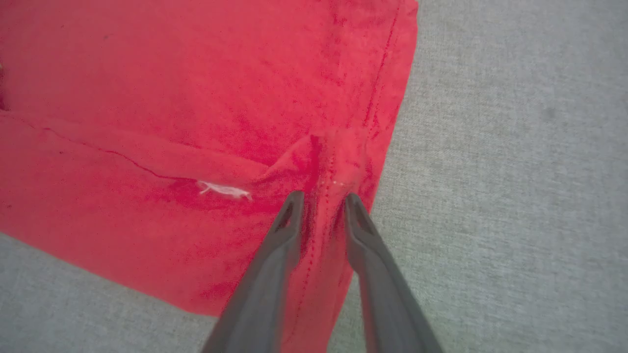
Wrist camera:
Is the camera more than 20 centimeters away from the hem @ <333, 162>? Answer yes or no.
no
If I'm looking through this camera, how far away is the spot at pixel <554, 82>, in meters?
0.134 meters
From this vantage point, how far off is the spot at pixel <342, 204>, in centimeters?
10.8 centimeters
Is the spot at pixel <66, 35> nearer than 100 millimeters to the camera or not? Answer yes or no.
no
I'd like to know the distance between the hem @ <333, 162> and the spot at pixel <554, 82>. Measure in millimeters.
142 millimeters
